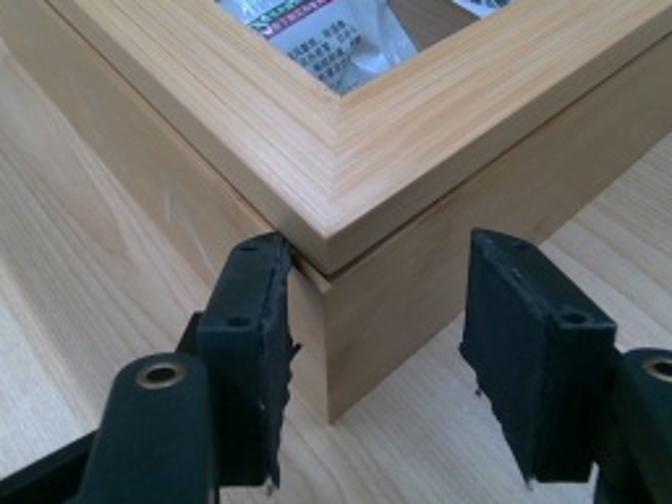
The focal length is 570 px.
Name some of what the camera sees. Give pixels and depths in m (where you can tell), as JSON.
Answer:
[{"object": "box", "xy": [563, 157]}, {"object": "sachet", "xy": [307, 22], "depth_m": 0.143}]

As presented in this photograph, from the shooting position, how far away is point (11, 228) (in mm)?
201

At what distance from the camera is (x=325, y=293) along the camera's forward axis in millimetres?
86

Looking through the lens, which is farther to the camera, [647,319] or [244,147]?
[647,319]

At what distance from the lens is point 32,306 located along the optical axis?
183 millimetres

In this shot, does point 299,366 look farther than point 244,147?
Yes

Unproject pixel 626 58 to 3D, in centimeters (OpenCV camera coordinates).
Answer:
(6.7, -4.5, 12.9)

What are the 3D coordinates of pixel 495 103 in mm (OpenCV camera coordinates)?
(30, -28, 108)

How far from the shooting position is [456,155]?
0.332 ft

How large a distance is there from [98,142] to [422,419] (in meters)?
0.147

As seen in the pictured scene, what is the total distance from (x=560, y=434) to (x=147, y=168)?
13.1 centimetres

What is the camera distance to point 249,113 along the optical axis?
106mm

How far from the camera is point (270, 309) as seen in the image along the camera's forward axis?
7.5 centimetres

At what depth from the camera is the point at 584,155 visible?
16.0 cm

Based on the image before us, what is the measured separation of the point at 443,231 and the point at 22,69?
22.9 cm

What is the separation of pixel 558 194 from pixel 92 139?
16.1 centimetres

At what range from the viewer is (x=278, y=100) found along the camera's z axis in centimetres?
10.6

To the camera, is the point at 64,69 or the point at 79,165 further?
the point at 79,165
